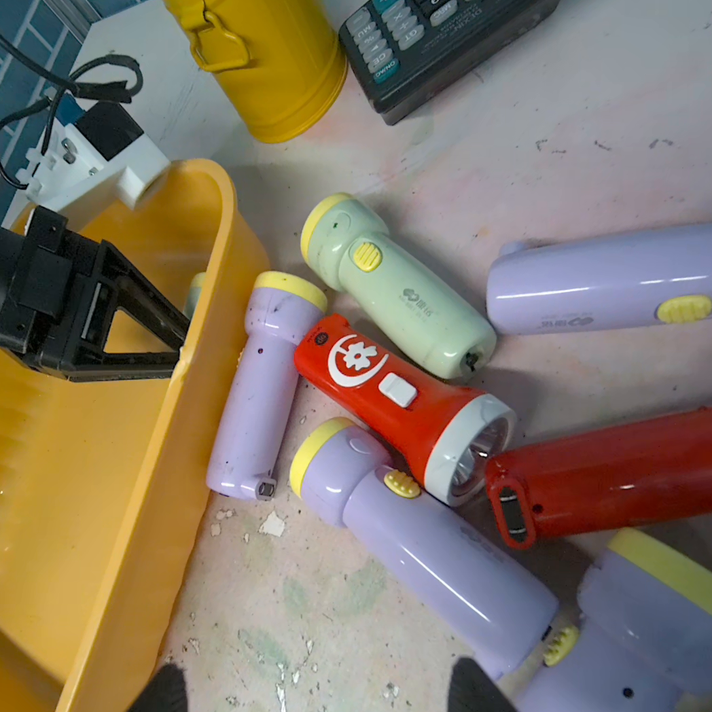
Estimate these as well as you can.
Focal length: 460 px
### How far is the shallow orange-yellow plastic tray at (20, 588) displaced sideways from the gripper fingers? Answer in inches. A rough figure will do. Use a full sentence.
The off-center distance of the shallow orange-yellow plastic tray at (20, 588) from the gripper centerline is 9 inches to the left.

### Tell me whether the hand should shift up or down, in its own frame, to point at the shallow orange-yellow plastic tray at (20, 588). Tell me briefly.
Go down.

